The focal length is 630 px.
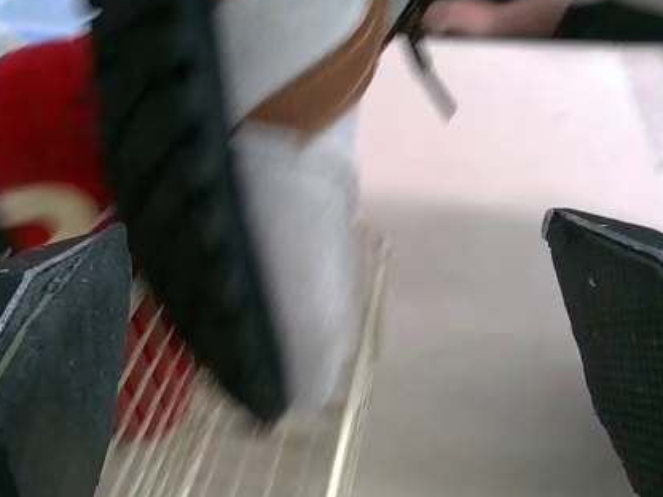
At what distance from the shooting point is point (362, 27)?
10.9cm

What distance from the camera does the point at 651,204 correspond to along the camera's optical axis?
41.4 centimetres

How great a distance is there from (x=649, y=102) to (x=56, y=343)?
53.3 centimetres

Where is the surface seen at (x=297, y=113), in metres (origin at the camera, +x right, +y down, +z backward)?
(-0.006, -0.023, -0.107)

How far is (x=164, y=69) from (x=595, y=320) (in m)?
0.075

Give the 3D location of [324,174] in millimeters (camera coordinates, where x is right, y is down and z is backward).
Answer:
(-1, -14, -112)

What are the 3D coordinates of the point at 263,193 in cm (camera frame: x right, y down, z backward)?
(-1.2, -1.0, -10.7)

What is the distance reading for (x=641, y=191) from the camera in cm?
42.4

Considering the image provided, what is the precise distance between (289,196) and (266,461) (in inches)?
7.85

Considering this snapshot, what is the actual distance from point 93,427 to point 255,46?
0.064 meters

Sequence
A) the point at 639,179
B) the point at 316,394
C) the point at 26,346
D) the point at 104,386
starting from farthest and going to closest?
the point at 639,179, the point at 316,394, the point at 104,386, the point at 26,346

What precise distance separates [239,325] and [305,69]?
47 millimetres

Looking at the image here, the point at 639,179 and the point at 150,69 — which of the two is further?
the point at 639,179

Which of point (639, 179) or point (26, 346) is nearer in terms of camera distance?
point (26, 346)

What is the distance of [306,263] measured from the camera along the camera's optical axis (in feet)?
0.375

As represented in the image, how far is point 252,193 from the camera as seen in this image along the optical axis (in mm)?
107

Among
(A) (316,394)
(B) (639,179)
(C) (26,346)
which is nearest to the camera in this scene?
(C) (26,346)

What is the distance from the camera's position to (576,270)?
0.316 ft

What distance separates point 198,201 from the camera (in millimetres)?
103

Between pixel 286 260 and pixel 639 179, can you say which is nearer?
pixel 286 260

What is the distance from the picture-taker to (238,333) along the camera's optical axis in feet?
0.370

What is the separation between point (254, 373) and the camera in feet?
0.385
